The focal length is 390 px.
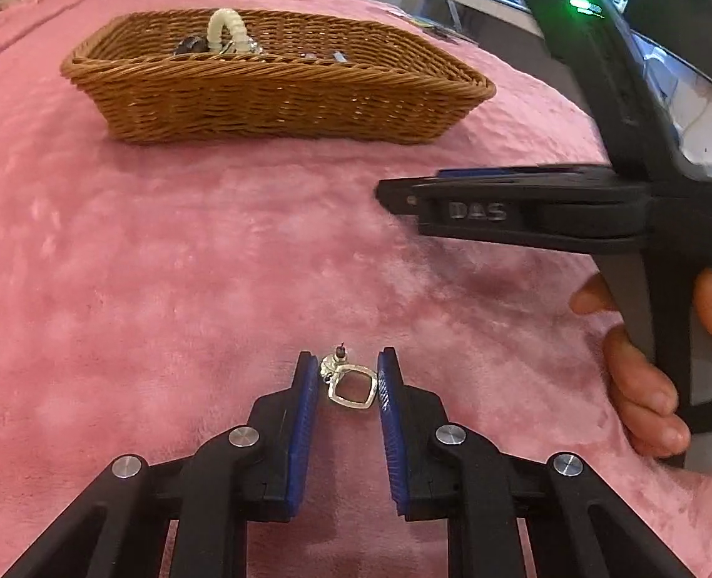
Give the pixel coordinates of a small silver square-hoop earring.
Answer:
(347, 385)

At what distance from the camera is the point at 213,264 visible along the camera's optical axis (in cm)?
14.9

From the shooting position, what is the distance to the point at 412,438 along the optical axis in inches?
3.20

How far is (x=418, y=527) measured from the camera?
0.323 ft

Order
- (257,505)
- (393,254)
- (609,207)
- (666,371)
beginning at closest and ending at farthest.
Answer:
1. (257,505)
2. (609,207)
3. (666,371)
4. (393,254)

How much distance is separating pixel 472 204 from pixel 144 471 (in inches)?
4.79

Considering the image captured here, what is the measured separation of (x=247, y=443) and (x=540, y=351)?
13.4cm

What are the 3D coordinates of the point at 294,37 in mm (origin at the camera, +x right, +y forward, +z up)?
(-58, 304, 236)

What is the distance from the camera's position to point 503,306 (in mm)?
173

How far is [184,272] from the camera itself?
0.142 m

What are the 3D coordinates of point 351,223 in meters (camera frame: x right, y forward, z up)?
(-0.002, 0.187, 0.032)

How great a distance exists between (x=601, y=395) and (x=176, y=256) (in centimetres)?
19.8

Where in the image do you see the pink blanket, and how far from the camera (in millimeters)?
(99, 261), 133 millimeters

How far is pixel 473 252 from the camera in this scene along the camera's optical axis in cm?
19.5

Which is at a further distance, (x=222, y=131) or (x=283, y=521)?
(x=222, y=131)

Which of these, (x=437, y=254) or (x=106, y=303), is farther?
(x=437, y=254)

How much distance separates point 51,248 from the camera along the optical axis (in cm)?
13.0

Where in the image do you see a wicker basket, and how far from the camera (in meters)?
(280, 104), 0.205 meters

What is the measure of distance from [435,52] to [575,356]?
0.891 ft

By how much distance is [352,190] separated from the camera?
20.7 cm
